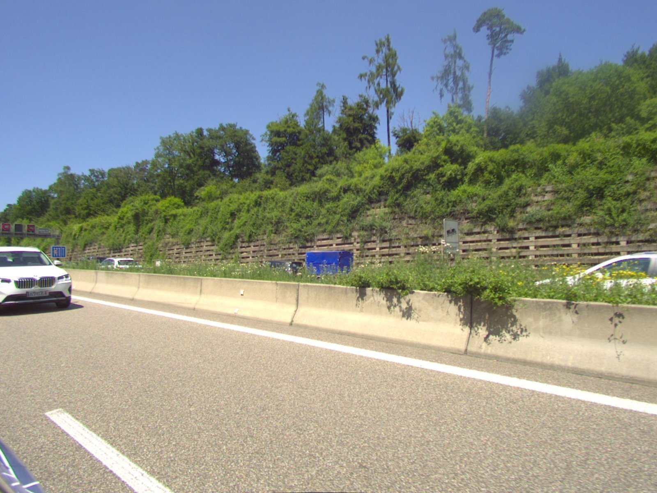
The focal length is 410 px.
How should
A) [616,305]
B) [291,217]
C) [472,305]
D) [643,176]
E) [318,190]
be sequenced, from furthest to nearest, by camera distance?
1. [291,217]
2. [318,190]
3. [643,176]
4. [472,305]
5. [616,305]

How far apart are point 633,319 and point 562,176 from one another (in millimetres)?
25449

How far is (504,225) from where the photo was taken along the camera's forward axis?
27.7 metres

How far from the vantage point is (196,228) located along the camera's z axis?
53590 millimetres

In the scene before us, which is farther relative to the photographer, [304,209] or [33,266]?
[304,209]

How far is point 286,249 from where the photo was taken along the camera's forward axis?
41808mm

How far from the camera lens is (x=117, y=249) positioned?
224 ft

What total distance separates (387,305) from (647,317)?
3.36m

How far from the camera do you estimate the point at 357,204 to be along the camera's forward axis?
36.5 metres

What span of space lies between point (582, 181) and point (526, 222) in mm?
3936

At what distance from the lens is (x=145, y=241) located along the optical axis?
62.6m

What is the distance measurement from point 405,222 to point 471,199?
5484 millimetres

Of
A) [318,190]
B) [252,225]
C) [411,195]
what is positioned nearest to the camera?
[411,195]

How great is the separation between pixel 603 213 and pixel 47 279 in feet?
89.2

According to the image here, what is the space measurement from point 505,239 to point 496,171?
4.88 metres

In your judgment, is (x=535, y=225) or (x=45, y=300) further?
(x=535, y=225)

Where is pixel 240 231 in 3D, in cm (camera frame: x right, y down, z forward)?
(-1002, -161, 4662)

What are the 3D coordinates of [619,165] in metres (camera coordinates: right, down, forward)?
(17.25, -4.66, 24.55)

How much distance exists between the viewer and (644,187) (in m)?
23.7

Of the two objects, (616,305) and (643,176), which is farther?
(643,176)

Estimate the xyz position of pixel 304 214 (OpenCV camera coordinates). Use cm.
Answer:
(-236, -311, 4058)

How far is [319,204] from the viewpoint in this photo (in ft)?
131

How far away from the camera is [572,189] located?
2603cm
